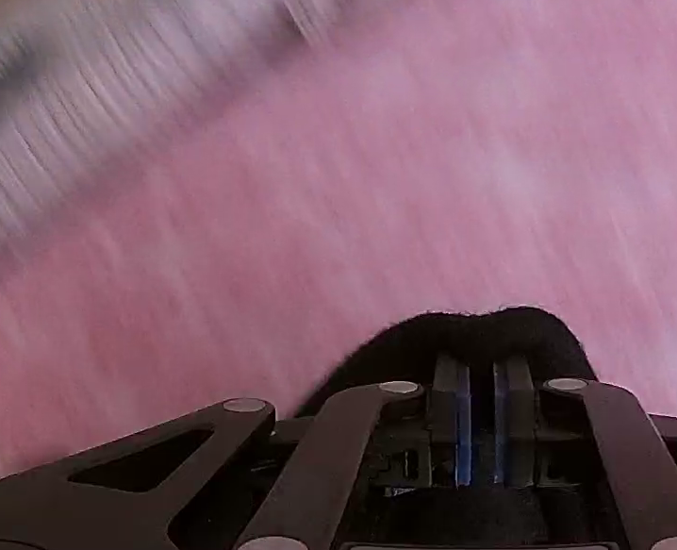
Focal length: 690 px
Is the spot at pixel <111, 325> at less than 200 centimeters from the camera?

yes

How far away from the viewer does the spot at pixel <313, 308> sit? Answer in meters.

0.545 meters

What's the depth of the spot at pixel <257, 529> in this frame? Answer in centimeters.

6.8 centimeters

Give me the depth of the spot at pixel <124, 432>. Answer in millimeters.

544 millimeters

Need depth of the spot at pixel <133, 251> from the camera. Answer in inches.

26.8 inches

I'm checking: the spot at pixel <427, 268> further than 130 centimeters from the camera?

no

